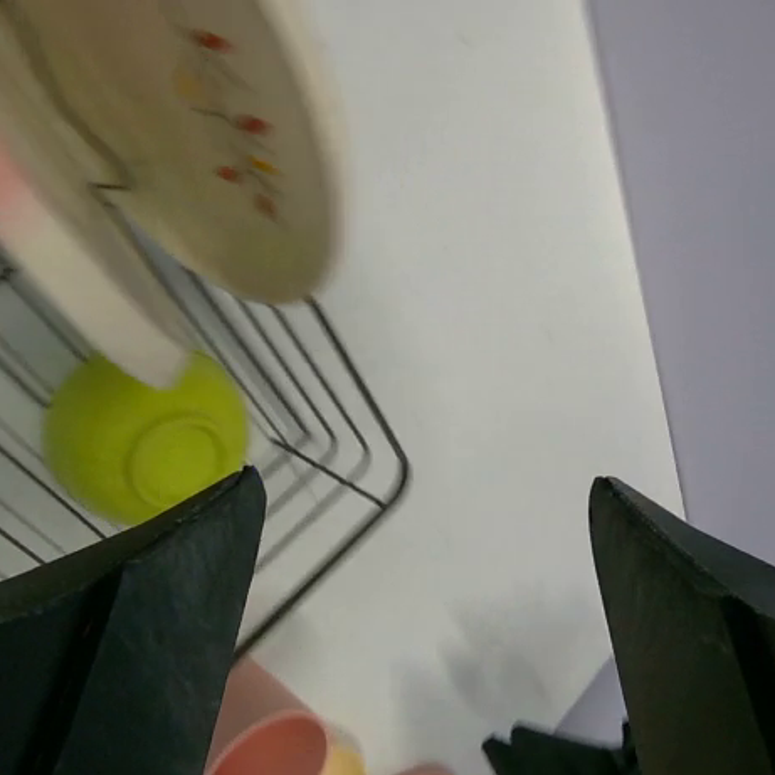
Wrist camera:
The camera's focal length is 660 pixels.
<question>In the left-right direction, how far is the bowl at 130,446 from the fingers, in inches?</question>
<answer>6.2 inches left.</answer>
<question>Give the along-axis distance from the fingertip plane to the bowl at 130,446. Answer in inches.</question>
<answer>4.4 inches.</answer>
